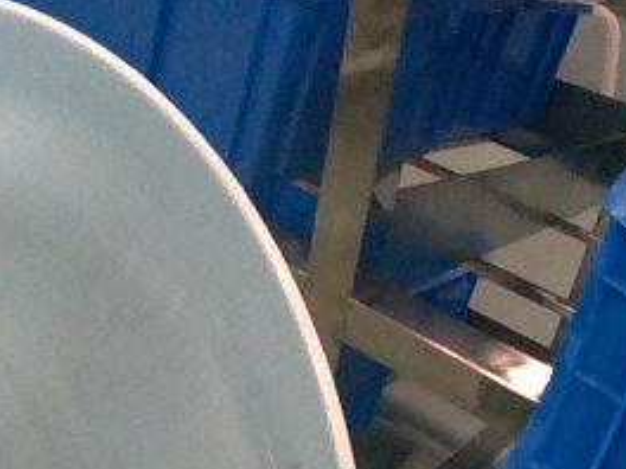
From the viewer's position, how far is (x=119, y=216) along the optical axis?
0.120 metres

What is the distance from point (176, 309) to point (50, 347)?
0.022 meters

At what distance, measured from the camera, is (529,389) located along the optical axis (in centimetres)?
61.2

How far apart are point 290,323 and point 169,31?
2.344 feet

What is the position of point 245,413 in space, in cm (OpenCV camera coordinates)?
(-0.8, 2.0, 10.4)

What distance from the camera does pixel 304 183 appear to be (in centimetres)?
80.3

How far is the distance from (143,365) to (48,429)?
0.056 ft

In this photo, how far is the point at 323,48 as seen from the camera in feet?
2.441

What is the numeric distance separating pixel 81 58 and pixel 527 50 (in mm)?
1067

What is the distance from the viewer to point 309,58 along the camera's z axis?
739 millimetres

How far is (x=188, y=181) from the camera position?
10.7 centimetres

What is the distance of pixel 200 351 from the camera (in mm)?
112

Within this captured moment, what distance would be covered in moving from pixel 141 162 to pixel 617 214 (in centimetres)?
32.1

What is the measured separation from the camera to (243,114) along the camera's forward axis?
29.60 inches

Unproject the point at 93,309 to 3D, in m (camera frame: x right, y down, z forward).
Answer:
(-0.029, 0.010, 0.122)

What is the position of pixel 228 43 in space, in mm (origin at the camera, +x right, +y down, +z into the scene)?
(-67, -146, 747)

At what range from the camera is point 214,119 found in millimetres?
765
